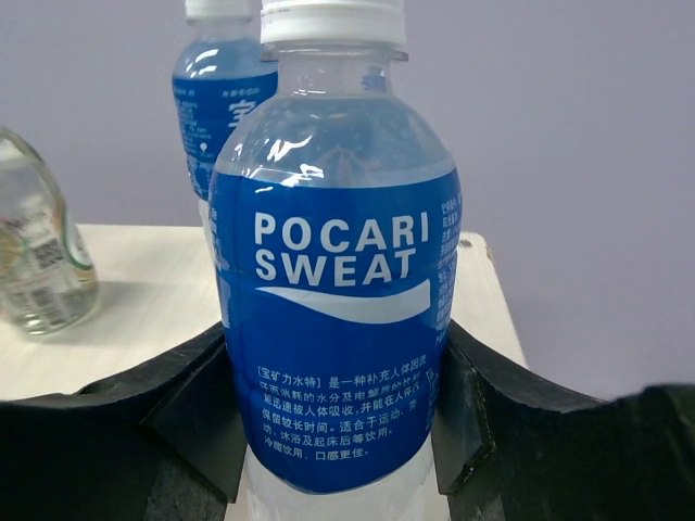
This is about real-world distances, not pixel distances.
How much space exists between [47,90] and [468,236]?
18.13 inches

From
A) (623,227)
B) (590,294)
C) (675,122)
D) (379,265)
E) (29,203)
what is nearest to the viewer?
(379,265)

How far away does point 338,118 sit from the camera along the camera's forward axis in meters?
0.087

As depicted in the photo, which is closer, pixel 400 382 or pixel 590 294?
pixel 400 382

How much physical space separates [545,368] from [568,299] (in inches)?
5.18

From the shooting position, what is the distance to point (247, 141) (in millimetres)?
88

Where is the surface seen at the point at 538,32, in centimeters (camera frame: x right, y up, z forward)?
(16.6, 20.6, 38.5)

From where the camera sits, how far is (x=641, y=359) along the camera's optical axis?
0.586m

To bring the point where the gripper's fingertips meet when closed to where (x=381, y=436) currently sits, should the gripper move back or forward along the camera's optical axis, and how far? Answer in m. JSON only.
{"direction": "back", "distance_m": 0.051}

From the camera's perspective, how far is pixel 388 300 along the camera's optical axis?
0.285 feet

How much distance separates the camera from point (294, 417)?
94 mm

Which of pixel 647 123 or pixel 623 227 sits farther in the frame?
pixel 623 227

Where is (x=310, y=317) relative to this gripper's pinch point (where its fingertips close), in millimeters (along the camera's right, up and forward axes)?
(-4, 7, -64)

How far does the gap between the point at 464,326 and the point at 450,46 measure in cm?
27.0

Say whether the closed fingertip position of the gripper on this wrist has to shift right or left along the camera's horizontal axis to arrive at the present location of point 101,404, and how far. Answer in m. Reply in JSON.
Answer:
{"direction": "left", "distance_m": 0.031}

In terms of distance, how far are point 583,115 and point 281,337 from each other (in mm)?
432

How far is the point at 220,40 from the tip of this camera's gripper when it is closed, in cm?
15.7

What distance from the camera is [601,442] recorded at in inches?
1.65

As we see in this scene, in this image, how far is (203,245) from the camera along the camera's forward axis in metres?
0.382

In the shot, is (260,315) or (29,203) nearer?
(260,315)

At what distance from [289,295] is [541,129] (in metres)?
0.413

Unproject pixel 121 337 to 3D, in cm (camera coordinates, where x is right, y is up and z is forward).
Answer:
(-16.3, -5.5, 29.3)

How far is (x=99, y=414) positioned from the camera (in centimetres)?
5.6

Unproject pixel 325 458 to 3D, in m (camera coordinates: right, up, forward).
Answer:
(-0.007, -0.046, 0.097)

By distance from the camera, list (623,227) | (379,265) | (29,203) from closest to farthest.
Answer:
(379,265), (29,203), (623,227)

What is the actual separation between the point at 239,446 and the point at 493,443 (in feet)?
0.255

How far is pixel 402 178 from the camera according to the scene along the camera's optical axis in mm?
82
